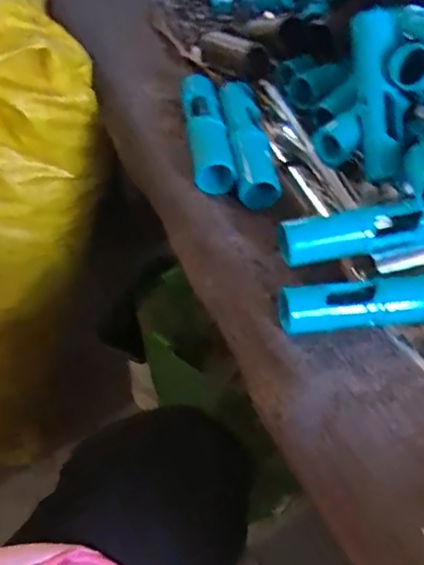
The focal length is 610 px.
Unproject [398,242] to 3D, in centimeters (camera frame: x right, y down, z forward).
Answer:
(12.9, -2.7, 41.4)

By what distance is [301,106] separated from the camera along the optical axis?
519mm

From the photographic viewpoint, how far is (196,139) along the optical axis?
480 mm

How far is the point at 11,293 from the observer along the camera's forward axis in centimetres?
70.9

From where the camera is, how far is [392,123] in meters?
0.445

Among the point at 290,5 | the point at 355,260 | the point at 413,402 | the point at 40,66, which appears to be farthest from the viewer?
the point at 290,5

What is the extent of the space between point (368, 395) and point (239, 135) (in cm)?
22.8

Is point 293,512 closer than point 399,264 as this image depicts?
No

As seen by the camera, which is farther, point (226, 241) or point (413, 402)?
point (226, 241)

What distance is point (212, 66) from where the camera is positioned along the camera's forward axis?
1.783ft

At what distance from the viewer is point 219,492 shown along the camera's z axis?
1.910ft

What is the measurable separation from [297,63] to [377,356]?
11.18 inches

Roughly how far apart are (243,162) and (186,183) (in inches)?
2.00

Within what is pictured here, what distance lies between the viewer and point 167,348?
645mm

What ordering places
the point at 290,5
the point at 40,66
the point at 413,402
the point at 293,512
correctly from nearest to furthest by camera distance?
1. the point at 413,402
2. the point at 40,66
3. the point at 290,5
4. the point at 293,512

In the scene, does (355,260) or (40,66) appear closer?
(355,260)

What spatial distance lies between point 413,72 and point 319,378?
0.232 m

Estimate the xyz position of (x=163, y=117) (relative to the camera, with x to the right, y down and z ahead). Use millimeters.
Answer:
(-41, -139, 524)

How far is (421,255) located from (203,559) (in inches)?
14.37

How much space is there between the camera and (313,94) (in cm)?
50.8

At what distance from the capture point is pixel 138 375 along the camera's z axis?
32.76 inches

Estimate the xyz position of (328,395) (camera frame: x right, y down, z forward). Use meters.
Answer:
(0.073, 0.070, 0.374)

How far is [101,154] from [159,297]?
0.562ft
